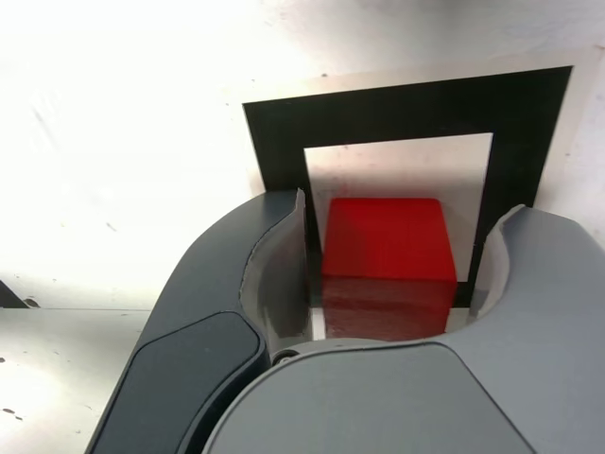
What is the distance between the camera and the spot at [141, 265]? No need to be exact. 18 cm or so.
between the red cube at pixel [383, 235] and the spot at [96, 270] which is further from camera The spot at [96, 270], by depth.
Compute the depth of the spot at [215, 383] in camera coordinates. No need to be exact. Maybe 6 cm.
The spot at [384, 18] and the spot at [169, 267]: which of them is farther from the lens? The spot at [169, 267] sits farther back.
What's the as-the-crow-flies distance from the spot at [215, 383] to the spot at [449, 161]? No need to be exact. Just about 10 cm.
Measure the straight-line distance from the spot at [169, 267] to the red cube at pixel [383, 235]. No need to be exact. That's roughly 11 cm.
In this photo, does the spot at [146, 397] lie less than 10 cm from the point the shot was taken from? yep
